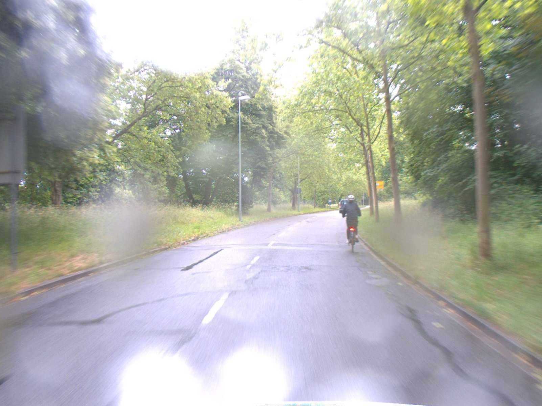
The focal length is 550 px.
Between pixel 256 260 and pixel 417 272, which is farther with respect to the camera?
pixel 256 260

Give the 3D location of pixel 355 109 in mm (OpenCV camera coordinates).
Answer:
(5747, -6075, 36766)

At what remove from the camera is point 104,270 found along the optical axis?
13.5 metres

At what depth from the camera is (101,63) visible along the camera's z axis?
529 inches

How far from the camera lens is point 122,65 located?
1468cm

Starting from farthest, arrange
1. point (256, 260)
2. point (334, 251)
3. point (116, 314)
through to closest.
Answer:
1. point (334, 251)
2. point (256, 260)
3. point (116, 314)

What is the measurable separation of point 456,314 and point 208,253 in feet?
35.2

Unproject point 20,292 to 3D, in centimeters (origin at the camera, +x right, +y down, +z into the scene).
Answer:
(-433, 148, 971)

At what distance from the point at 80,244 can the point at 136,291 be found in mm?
8819

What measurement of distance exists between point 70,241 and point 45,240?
0.83 meters

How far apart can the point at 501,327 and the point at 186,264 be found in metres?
9.64

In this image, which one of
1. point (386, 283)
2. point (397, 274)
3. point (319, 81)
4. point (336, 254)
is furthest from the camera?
point (319, 81)

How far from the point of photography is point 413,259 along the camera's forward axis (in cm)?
1274

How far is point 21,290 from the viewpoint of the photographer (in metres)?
9.87

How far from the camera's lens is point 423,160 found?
99.9 feet

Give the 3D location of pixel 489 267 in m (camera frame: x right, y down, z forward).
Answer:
(4.14, 1.17, 10.19)

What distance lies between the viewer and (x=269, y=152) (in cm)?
5028

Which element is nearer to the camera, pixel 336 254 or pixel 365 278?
pixel 365 278

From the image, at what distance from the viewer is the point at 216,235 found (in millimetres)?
27475

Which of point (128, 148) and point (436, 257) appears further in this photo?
point (128, 148)

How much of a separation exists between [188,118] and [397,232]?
1728cm

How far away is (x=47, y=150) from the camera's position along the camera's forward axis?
14.9 m

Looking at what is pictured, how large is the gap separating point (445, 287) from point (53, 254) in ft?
35.4
